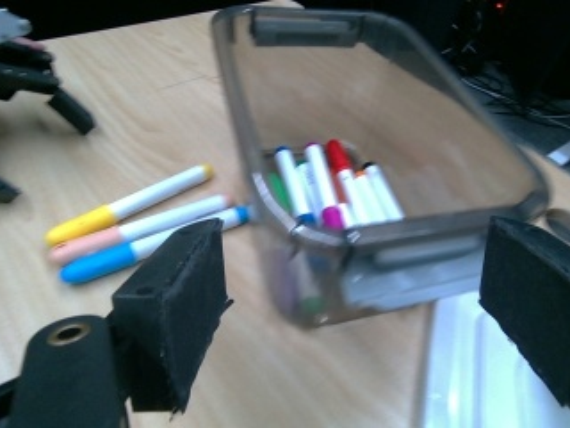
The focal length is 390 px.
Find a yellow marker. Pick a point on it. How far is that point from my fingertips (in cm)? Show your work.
Where the fingertips would meet: pixel (350, 236), depth ≈ 11.2 cm
Yellow marker: pixel (97, 220), depth ≈ 28.5 cm
Ahead = object depth − fingertip depth = 28.5 − 11.2 = 17.3 cm
Right of the fingertips ≈ -17.4 cm
Down from the fingertips ≈ -0.2 cm
Distance = √(ahead² + right² + down²) = √(17.3² + (-17.4)² + (-0.2)²) = 24.5 cm
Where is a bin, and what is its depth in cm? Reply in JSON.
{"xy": [335, 75], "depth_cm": 35.9}
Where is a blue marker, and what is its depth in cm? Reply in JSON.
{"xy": [120, 255], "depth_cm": 26.9}
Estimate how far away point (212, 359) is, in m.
0.25
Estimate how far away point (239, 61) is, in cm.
32.0
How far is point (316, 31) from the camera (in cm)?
32.5
